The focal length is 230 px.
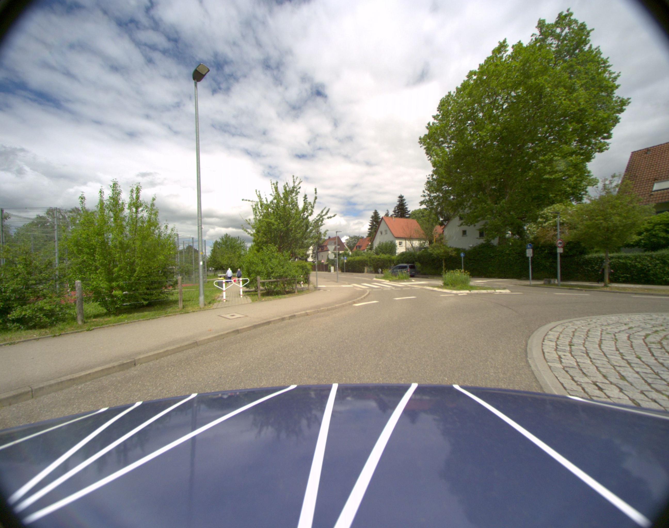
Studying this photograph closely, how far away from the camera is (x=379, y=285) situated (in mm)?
20288

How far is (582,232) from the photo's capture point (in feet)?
58.9

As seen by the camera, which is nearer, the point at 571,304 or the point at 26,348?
the point at 26,348

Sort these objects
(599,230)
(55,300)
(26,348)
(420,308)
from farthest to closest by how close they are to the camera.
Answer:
(599,230)
(420,308)
(55,300)
(26,348)

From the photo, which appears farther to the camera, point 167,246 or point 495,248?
point 495,248

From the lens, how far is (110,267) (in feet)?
22.5

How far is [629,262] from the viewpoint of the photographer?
53.2 ft

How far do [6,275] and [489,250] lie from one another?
99.2ft

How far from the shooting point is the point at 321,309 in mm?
8637

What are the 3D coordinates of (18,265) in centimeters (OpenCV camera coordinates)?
(-755, -1, 559)

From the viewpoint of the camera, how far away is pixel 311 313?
314 inches

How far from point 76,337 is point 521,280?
27486 millimetres

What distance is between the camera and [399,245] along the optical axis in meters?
48.0

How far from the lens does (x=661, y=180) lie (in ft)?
61.7

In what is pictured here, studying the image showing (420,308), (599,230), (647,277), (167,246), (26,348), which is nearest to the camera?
(26,348)

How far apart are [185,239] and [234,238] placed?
5787 cm

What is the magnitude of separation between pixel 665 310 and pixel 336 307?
37.2ft

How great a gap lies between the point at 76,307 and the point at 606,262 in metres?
25.4

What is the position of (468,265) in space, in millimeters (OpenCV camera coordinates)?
(15093, -118, 26719)

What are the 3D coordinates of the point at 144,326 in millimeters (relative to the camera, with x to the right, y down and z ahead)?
(-5158, 1603, 6330)

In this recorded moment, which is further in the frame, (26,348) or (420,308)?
(420,308)

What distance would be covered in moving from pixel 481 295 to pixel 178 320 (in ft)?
45.2

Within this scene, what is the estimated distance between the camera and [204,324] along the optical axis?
6.51m
